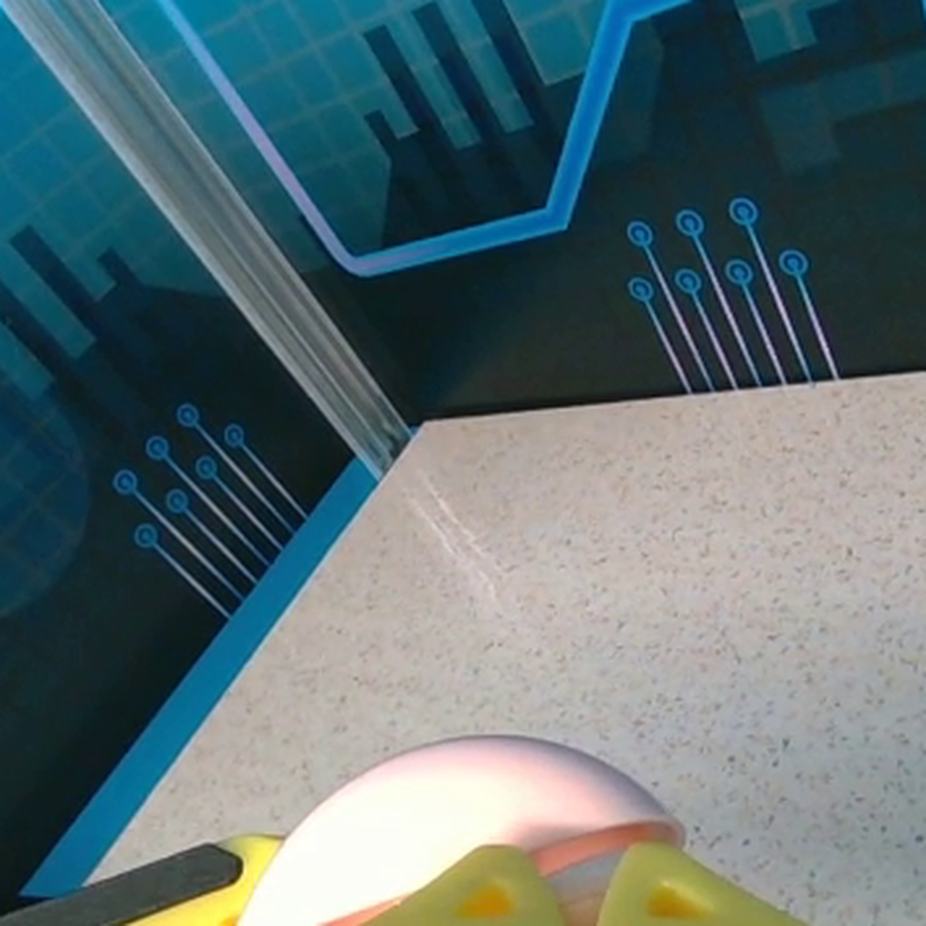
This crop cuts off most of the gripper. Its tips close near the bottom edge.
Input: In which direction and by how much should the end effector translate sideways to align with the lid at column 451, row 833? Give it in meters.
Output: Left: 0.013 m.
